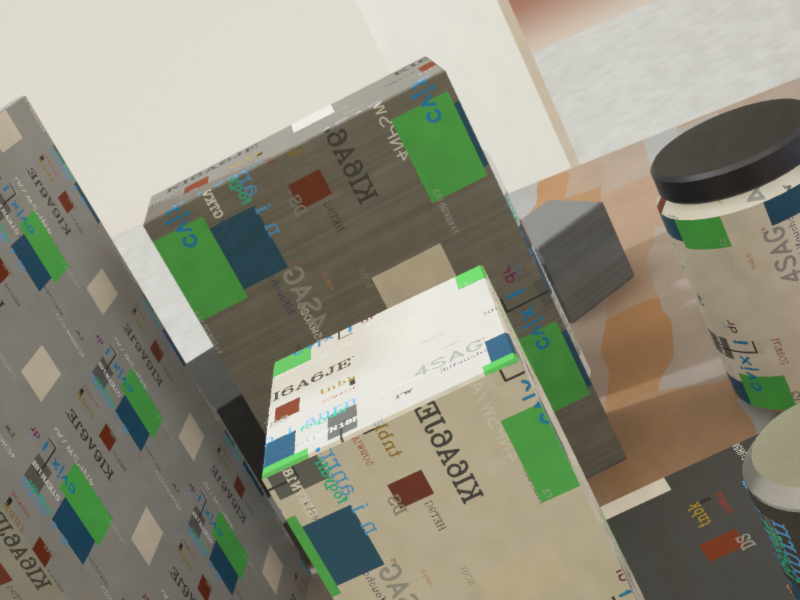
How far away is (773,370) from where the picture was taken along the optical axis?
0.580 meters

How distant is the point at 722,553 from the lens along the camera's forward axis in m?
0.507

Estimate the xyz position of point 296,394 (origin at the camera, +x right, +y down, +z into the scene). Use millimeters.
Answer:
(-28, 26, 329)

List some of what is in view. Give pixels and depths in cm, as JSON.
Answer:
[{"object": "cube", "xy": [578, 253], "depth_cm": 79.5}]

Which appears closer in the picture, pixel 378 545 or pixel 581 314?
pixel 378 545

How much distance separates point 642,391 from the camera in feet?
2.230

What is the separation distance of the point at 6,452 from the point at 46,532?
0.109 ft

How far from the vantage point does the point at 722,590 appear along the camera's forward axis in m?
0.487

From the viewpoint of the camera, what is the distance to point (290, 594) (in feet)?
2.069

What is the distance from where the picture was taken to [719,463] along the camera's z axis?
565 mm

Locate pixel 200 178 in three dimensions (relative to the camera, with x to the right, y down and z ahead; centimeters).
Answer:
(-9.7, -5.9, 58.9)

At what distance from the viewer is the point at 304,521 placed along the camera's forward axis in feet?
0.977

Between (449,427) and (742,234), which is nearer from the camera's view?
(449,427)

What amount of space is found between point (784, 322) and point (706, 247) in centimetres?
5.1

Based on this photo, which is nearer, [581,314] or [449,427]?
[449,427]

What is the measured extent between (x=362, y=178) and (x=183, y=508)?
0.174 metres

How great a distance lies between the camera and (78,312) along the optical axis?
1.760 ft

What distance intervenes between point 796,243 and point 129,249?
4.928 meters
